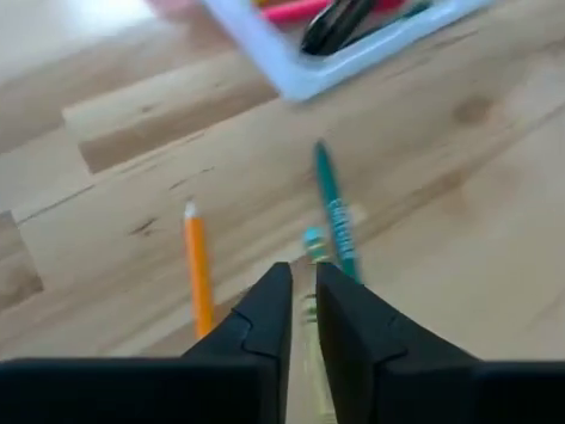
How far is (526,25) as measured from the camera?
29.6 cm

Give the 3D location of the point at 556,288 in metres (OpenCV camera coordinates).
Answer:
(0.148, 0.041, 0.211)

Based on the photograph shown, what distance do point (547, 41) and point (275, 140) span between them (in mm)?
235

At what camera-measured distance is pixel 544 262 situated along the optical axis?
0.217 meters

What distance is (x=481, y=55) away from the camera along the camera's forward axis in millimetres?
274

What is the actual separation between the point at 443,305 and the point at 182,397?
18.7cm

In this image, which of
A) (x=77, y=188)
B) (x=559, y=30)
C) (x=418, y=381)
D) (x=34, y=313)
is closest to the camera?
(x=418, y=381)

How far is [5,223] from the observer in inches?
6.76

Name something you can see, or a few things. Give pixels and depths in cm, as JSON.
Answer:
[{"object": "green pencil", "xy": [333, 213], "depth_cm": 20.3}, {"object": "orange pencil", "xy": [197, 264], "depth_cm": 18.0}]

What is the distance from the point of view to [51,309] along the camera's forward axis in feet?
0.530

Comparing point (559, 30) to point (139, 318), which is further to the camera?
point (559, 30)

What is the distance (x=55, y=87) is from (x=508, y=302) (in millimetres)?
265

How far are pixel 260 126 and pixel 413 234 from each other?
0.336 ft

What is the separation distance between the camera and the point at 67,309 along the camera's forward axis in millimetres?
163

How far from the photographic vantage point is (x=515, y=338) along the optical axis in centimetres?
19.6

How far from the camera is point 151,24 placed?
0.761 feet

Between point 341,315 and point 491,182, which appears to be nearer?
point 341,315

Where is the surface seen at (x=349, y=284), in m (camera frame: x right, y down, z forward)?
(0.015, 0.017, 0.089)
